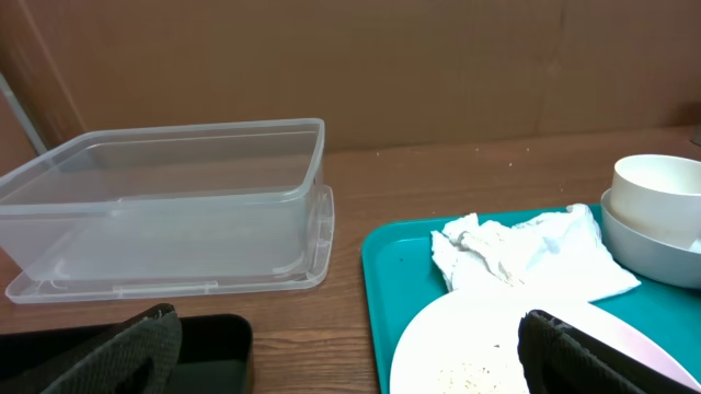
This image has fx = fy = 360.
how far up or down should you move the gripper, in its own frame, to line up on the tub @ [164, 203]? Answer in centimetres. 6.1 centimetres down
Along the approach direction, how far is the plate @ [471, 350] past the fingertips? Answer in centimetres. 10.9 centimetres
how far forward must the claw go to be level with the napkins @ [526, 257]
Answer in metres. 0.186 metres
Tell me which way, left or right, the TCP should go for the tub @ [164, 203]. left
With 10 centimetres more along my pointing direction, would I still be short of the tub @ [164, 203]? yep
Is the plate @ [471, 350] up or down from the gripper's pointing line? down
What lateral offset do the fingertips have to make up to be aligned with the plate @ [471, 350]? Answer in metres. 0.086 metres to the right
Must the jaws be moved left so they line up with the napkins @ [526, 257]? nope
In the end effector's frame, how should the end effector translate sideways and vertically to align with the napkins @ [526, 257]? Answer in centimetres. 15.3 centimetres to the right and 11.2 centimetres down
